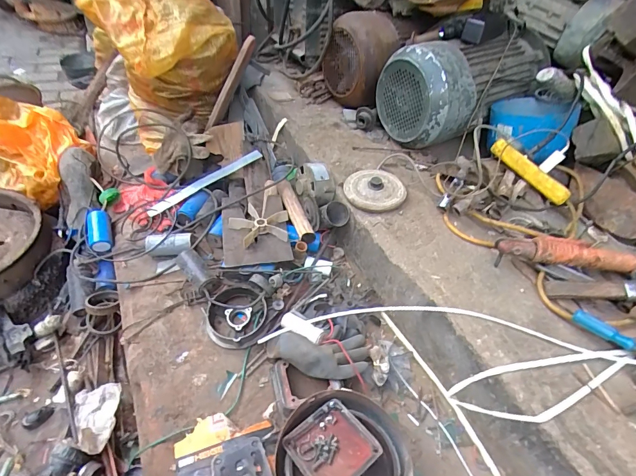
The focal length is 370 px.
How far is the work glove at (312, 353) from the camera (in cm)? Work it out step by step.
Edges: (266, 352), (370, 355)
Actual size ~ 19.0 cm
Size in the image = sqrt((370 - 266)**2 + (355 - 352)**2) = 104 px
Depth = focal length * actual size / size in the image = 370 * 19.0 / 104 = 67.6 cm
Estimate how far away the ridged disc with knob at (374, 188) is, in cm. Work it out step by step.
Edges: (342, 190), (407, 190)
Actual size ~ 15.2 cm
Size in the image = 407 - 342 = 65 px
Depth = focal length * actual size / size in the image = 370 * 15.2 / 65 = 86.5 cm
